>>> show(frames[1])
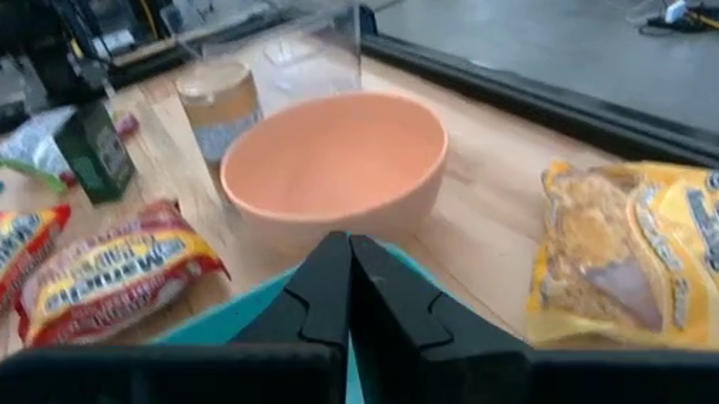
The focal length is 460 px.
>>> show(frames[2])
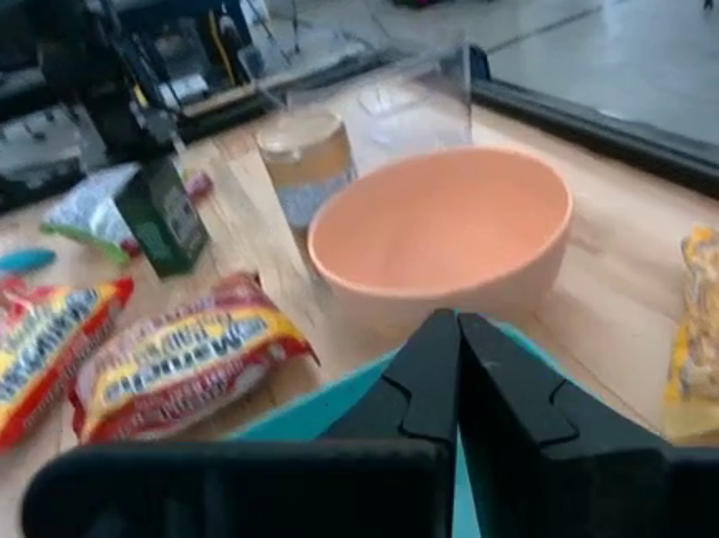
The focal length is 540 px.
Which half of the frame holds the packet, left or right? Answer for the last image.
Left.
